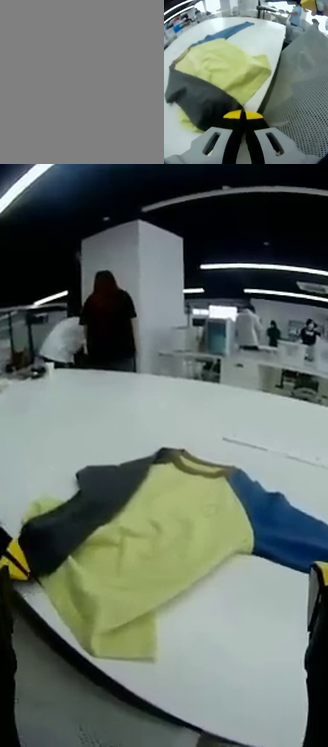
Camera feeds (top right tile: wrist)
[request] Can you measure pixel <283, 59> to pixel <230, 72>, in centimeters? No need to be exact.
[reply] About 18 cm.
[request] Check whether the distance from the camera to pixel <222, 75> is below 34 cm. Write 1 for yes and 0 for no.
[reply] 1
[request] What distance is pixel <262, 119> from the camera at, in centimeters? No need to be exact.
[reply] About 8 cm.
